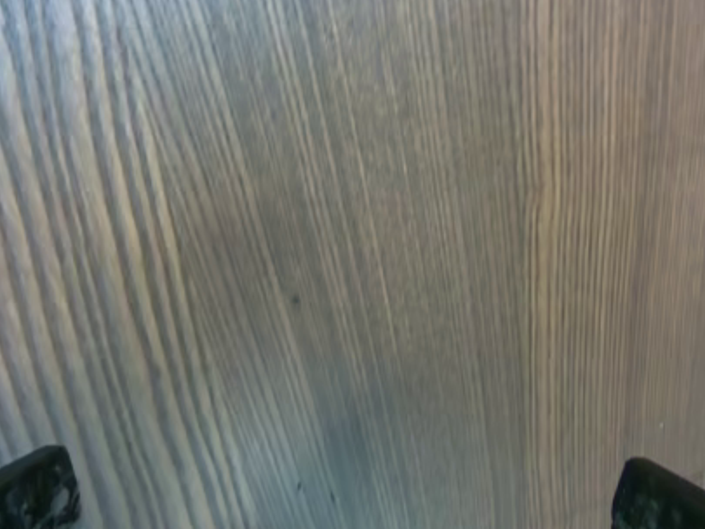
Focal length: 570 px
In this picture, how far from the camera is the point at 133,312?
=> Approximately 17.9 centimetres.
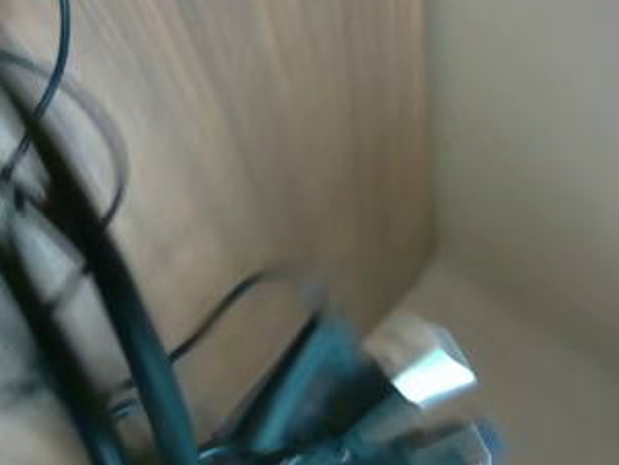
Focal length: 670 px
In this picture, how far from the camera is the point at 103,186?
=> Approximately 43.8 centimetres.
